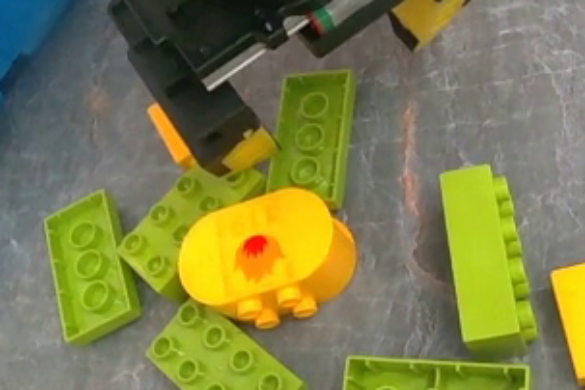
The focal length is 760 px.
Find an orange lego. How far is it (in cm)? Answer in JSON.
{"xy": [271, 255], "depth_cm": 28.3}
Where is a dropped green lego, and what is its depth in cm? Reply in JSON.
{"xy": [217, 363], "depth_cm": 29.5}
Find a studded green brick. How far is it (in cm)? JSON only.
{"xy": [95, 290], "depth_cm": 33.2}
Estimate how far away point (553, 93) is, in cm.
31.8
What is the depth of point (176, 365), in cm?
29.4
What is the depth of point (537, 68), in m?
0.325
